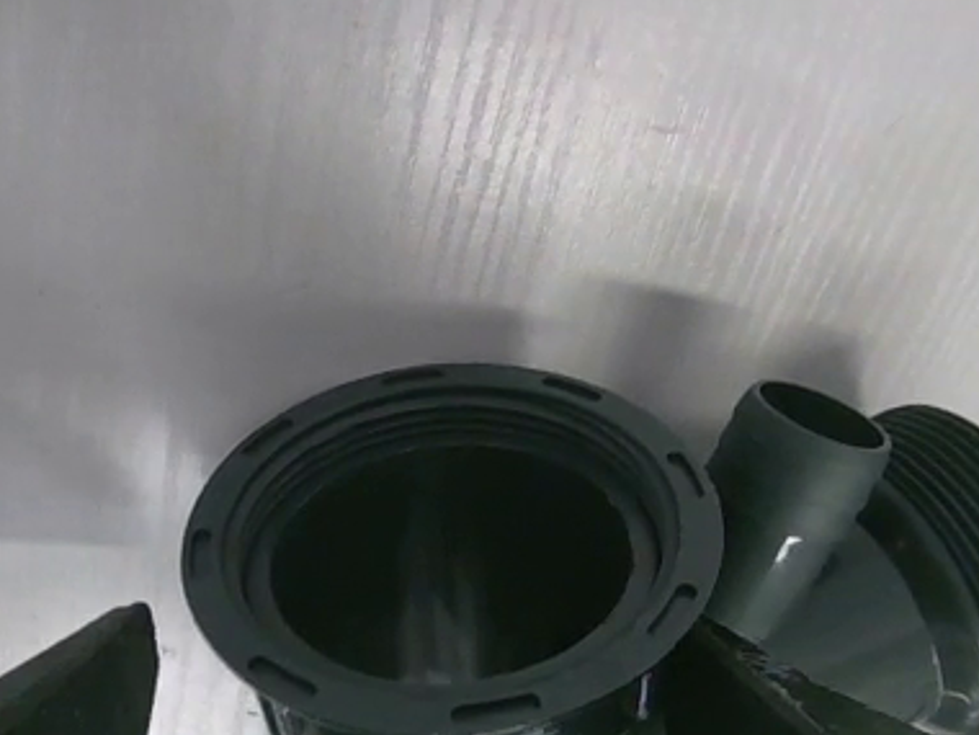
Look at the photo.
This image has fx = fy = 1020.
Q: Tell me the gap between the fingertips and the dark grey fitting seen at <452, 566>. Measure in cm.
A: 1.3 cm
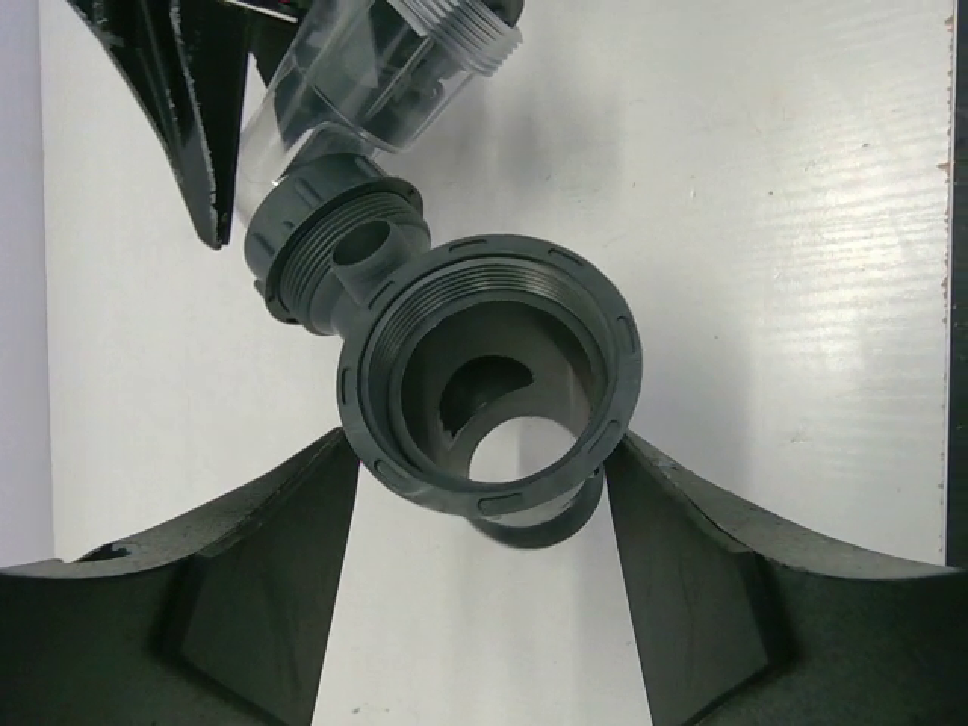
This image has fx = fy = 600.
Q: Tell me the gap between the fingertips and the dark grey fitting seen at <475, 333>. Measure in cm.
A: 2.8 cm
